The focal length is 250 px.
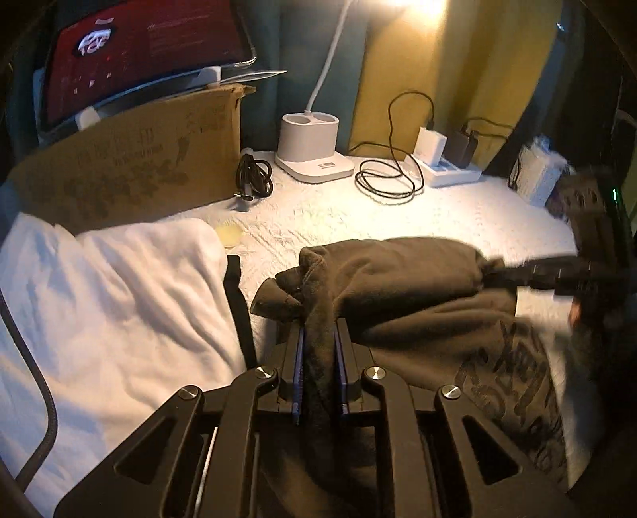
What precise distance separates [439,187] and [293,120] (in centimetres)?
26.2

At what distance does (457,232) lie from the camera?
0.292m

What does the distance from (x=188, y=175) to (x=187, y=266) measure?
12.0cm

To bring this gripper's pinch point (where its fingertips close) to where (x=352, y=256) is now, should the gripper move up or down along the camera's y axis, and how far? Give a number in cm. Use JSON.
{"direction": "up", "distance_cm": 3.9}

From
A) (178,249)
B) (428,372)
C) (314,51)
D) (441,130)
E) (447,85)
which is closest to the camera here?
(428,372)

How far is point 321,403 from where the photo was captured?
9.5 cm

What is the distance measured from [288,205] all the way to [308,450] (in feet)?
0.807

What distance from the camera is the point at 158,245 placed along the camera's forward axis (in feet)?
0.520

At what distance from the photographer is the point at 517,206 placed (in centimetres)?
39.1

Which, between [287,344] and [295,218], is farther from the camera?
[295,218]

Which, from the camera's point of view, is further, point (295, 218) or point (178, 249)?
point (295, 218)

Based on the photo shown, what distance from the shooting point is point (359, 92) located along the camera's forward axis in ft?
1.027

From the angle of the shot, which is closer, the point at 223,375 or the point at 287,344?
the point at 287,344

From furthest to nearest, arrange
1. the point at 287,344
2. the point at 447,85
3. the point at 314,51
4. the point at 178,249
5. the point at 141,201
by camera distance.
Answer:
the point at 447,85 → the point at 314,51 → the point at 141,201 → the point at 178,249 → the point at 287,344

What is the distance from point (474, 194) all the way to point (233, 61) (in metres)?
0.440

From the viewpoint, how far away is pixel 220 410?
61mm

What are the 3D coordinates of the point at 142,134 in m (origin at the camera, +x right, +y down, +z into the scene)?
(-0.161, -0.118, 0.158)

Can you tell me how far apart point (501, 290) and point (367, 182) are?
23.1cm

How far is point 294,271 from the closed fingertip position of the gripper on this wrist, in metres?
0.034

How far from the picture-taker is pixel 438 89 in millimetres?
295

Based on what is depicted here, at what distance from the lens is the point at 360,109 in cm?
33.8

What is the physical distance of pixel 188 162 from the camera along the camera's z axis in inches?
8.22

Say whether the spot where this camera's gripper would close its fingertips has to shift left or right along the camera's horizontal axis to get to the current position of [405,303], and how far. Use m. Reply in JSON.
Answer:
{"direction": "right", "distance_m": 0.054}

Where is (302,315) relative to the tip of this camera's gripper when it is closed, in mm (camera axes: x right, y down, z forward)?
(-8, -9, -12)

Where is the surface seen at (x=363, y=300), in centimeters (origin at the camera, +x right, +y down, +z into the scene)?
(2.4, 2.0, 13.2)

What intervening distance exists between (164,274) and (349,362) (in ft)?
0.456

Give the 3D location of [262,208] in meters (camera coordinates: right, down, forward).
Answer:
(-0.063, -0.060, 0.265)
